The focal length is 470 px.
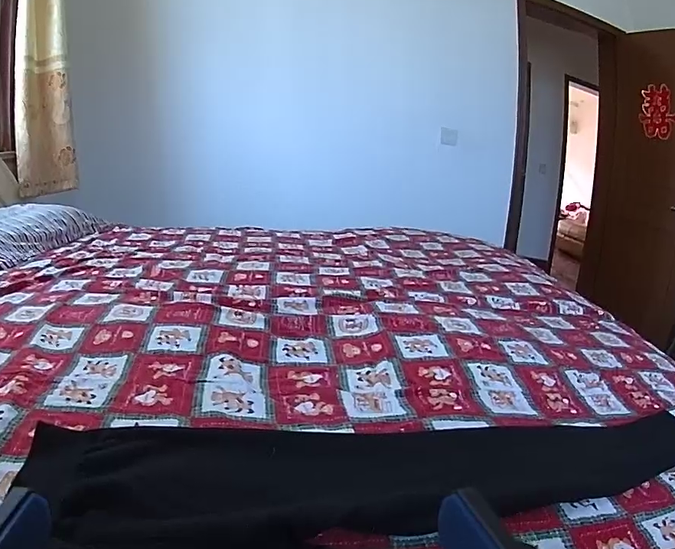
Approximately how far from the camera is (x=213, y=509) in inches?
12.77

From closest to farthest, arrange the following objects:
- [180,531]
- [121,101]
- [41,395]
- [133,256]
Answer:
1. [180,531]
2. [41,395]
3. [133,256]
4. [121,101]

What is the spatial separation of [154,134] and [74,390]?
6.886ft

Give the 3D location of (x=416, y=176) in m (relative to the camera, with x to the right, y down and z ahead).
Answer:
(0.455, -0.554, 2.585)

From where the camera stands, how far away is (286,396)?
56.4 cm

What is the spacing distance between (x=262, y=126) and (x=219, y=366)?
201.4 cm

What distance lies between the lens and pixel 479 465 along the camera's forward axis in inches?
17.25

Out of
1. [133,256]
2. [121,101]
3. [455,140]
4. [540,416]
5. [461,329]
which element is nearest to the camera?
[540,416]

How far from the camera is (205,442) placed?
0.418m

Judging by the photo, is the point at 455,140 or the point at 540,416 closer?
the point at 540,416

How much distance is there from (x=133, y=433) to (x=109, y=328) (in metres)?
0.325

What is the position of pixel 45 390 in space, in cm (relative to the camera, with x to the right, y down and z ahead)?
(-35.8, 13.6, 48.4)

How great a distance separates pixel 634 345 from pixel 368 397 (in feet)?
2.315

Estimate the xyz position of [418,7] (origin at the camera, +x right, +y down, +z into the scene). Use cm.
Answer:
(52.3, -151.7, 232.8)

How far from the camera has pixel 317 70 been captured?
2.353 metres

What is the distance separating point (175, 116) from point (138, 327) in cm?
192.4

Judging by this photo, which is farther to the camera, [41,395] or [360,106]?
[360,106]

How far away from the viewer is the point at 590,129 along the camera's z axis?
4.307m

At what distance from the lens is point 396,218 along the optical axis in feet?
8.611

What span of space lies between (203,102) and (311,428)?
219.9cm

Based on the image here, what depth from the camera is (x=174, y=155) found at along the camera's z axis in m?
2.339

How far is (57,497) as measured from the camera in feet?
0.998

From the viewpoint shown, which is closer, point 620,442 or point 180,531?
point 180,531
